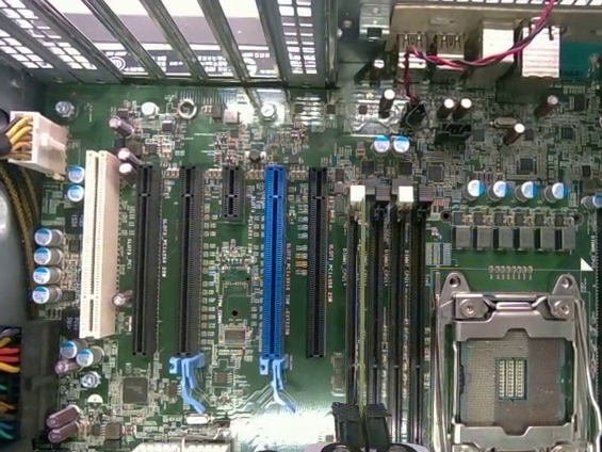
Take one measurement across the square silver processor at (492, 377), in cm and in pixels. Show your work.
Actual size ≈ 7.9 cm
Endpoints: (432, 376), (591, 380)
Size in the image = √((591 - 432)² + (380 - 376)²) = 159 px
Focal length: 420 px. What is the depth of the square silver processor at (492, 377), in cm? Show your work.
Depth = focal length × actual size / size in the image = 420 × 7.9 / 159 = 20.9 cm
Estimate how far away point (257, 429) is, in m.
0.20
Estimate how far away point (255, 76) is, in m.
0.20
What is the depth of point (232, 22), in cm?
16.0
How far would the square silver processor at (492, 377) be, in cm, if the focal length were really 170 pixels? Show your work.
Depth = focal length × actual size / size in the image = 170 × 7.9 / 159 = 8.4 cm
